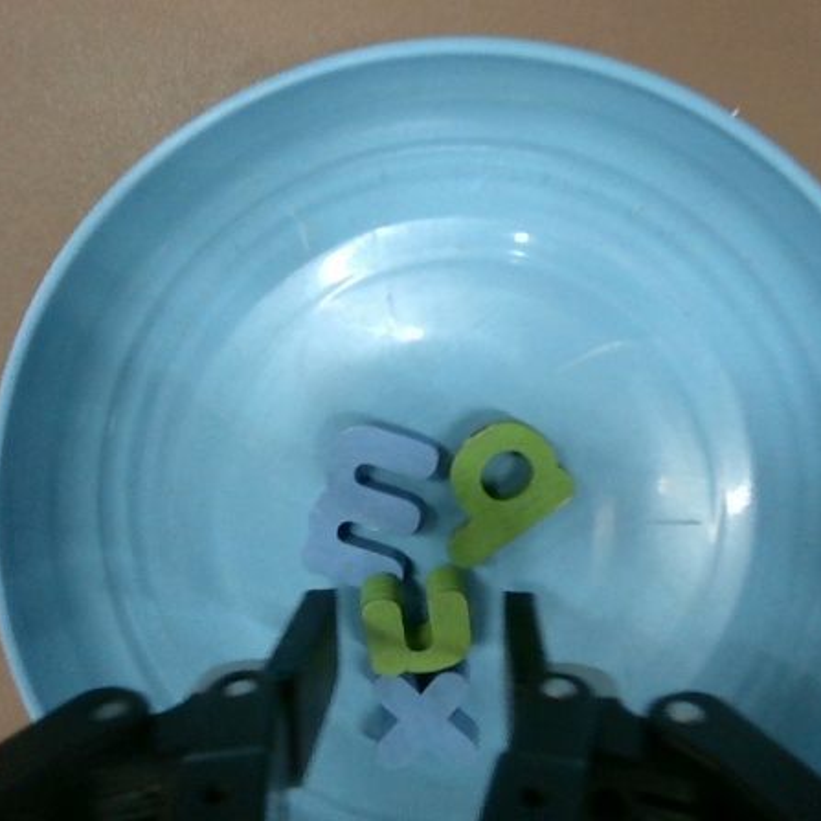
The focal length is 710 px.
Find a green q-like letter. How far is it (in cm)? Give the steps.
Location: (507, 482)
Edges: (463, 445), (521, 533)
Span in pixels = √((521 − 463)² + (533 − 445)²) = 105 px
True span ≈ 2.3 cm
Depth = focal length × true span ÷ span in pixels = 710 × 2.3 ÷ 105 = 15.6 cm
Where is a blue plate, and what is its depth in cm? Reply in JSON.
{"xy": [146, 307], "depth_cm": 15.7}
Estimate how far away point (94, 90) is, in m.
0.166
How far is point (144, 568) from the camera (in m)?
0.168
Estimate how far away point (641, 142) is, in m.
0.146
